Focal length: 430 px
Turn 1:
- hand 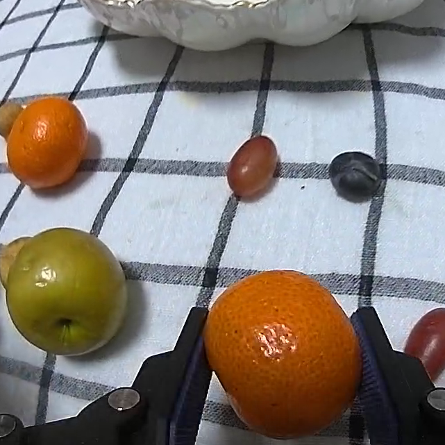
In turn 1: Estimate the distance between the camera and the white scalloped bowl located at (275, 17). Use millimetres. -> 176mm
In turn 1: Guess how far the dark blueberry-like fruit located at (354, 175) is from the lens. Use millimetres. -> 176mm
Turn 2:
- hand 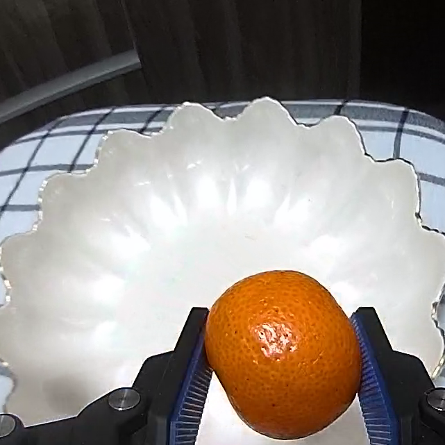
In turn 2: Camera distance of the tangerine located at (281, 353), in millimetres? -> 92mm
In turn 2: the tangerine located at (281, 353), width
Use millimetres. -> 35mm
